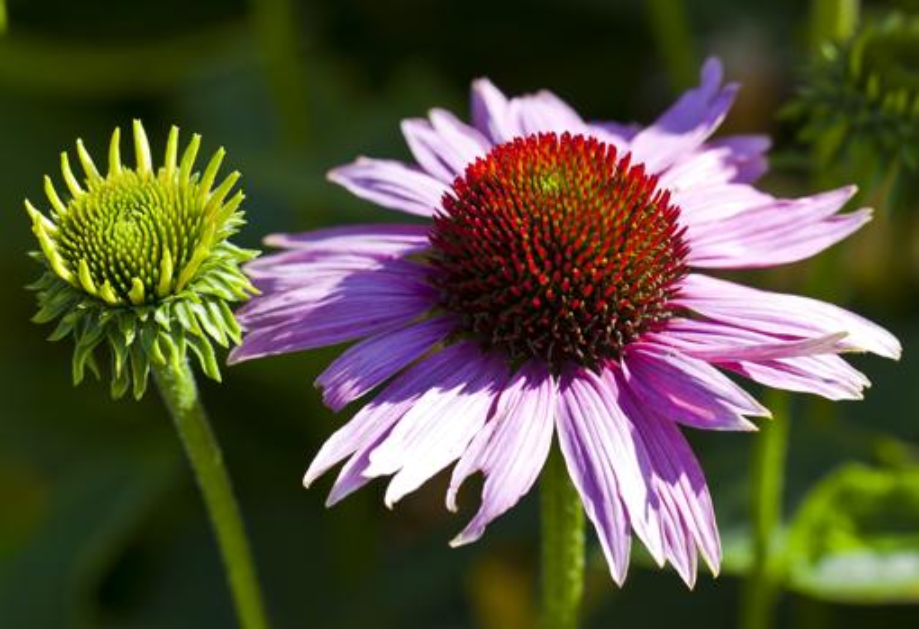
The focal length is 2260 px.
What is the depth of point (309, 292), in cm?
33.1
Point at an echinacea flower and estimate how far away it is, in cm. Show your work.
Location: (563, 309)
Endpoints: (244, 325), (882, 330)
Size in the image = √((882 − 244)² + (330 − 325)²) = 638 px
Real size ≈ 9.2 cm
Depth = focal length × real size ÷ size in the image = 2260 × 9.2 ÷ 638 = 32.6 cm
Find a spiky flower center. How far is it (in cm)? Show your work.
Location: (557, 249)
Endpoints: (431, 237), (683, 264)
Size in the image = √((683 − 431)² + (264 − 237)²) = 253 px
Real size ≈ 3.7 cm
Depth = focal length × real size ÷ size in the image = 2260 × 3.7 ÷ 253 = 33.1 cm
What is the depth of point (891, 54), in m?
0.368
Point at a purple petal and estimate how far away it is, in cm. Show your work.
Location: (782, 314)
Endpoints: (682, 289), (898, 343)
Size in the image = √((898 − 682)² + (343 − 289)²) = 223 px
Real size ≈ 3.2 cm
Depth = focal length × real size ÷ size in the image = 2260 × 3.2 ÷ 223 = 32.4 cm
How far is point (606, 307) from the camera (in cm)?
32.1
